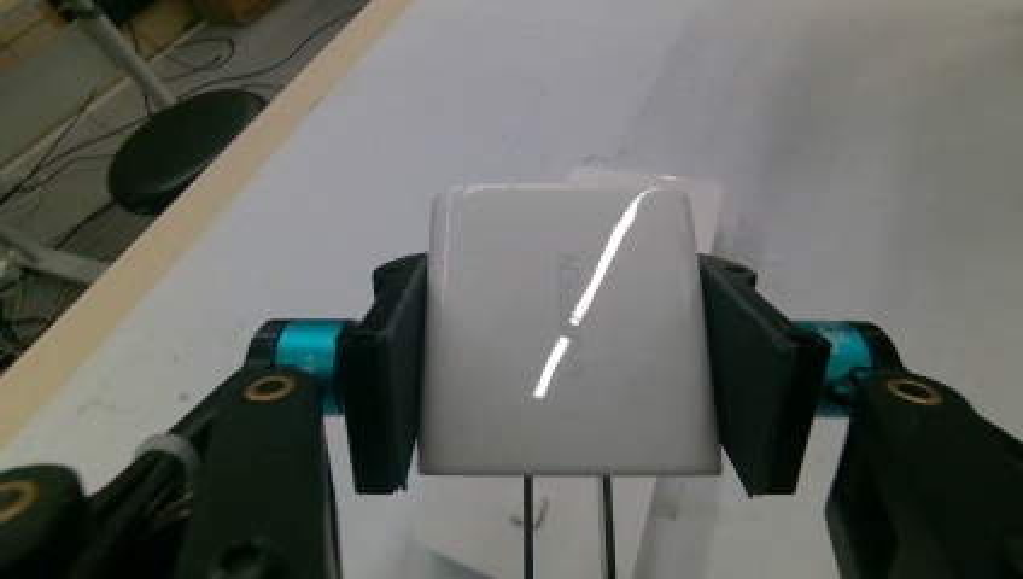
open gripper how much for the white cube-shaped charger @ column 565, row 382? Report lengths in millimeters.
Probably around 48 millimeters.
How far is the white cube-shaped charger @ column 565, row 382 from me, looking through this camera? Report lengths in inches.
It's roughly 3.5 inches from the lens.
